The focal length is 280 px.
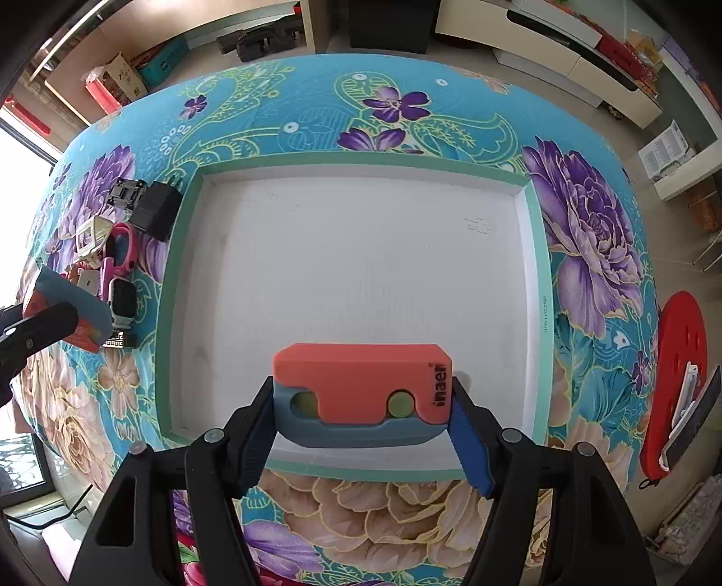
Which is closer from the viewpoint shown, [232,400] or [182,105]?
[232,400]

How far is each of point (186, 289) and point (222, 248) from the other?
4.7 centimetres

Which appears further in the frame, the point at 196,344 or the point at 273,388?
the point at 196,344

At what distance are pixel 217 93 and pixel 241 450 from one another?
1.230 ft

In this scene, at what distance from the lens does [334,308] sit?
199 mm

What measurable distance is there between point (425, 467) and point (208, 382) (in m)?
0.182

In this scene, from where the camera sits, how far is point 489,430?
7.5cm

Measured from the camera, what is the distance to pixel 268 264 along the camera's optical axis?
0.205 metres

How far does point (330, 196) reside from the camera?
0.695 ft

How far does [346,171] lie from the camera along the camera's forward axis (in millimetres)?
208

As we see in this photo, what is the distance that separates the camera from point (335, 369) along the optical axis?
0.101 metres

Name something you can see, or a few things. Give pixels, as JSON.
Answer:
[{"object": "red stool", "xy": [672, 383]}]

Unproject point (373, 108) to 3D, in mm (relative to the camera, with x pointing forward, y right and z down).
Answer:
(221, 14, -199)

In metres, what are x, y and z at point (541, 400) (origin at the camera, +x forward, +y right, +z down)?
(0.166, 0.135, 0.068)

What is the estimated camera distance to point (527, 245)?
198mm

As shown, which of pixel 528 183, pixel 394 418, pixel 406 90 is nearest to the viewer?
pixel 394 418

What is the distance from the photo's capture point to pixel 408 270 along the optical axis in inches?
7.94

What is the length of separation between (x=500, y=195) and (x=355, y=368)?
0.208 meters
